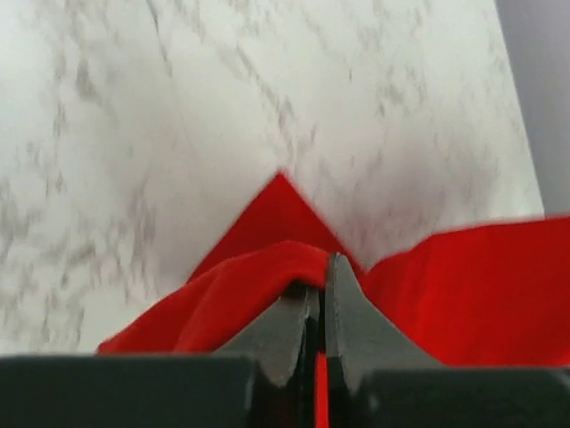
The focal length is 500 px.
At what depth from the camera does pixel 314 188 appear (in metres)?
0.52

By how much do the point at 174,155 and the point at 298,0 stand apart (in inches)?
8.69

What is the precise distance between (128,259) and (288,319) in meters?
0.35

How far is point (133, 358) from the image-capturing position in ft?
0.12

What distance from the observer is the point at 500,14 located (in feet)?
2.51

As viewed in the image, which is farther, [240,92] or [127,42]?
[240,92]

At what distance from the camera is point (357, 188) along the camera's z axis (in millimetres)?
545

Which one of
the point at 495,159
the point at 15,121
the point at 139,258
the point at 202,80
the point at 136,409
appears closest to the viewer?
the point at 136,409

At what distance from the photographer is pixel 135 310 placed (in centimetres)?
41.9

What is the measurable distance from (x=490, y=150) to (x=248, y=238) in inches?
15.57

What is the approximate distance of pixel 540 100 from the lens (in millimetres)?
753

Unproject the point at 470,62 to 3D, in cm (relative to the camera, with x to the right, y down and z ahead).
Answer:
(25.5, -20.8, 65.9)

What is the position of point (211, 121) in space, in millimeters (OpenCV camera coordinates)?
(-67, -85, 463)

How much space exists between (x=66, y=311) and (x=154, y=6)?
26.6cm

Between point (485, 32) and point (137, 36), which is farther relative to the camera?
point (485, 32)

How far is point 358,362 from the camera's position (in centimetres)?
7.4

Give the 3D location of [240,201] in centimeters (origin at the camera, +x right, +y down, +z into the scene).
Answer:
(-4.1, -1.2, 47.3)

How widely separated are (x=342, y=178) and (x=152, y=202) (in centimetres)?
20.4

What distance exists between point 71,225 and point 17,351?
97 millimetres

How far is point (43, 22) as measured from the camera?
39.8 cm

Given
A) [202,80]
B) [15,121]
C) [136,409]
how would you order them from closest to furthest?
[136,409] < [15,121] < [202,80]

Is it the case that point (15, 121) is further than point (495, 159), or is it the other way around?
point (495, 159)

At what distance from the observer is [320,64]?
20.84 inches
